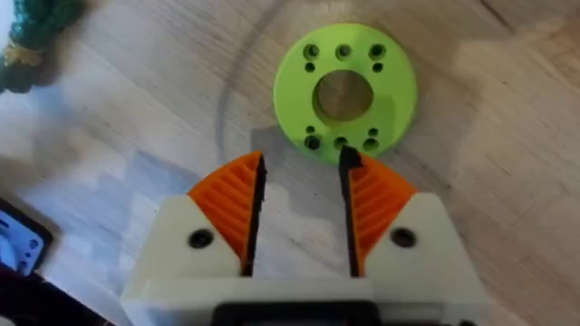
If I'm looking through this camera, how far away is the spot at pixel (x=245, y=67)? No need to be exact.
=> 23 cm
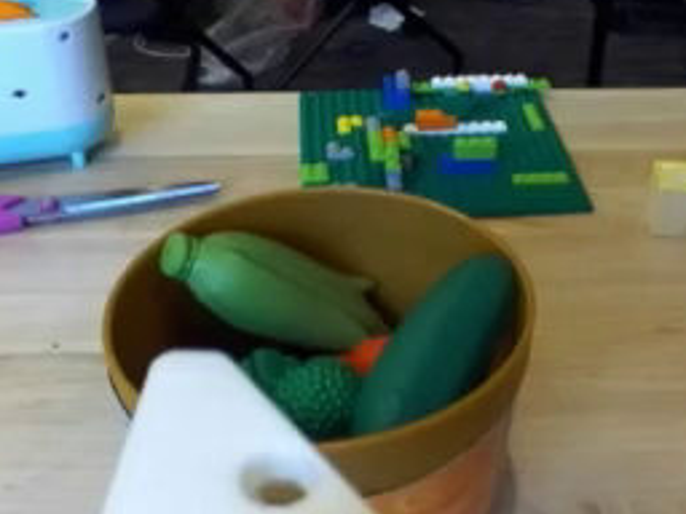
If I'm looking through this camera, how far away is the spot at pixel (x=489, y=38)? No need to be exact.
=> 289 cm
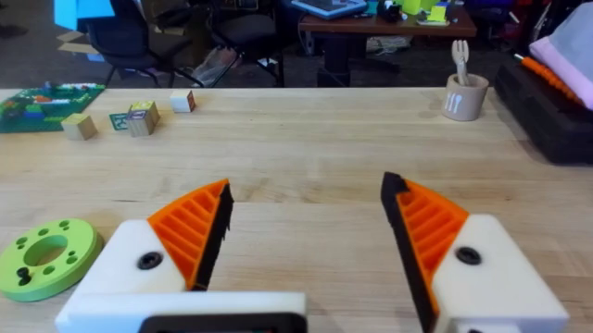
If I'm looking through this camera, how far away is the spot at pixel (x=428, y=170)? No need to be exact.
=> 43 cm
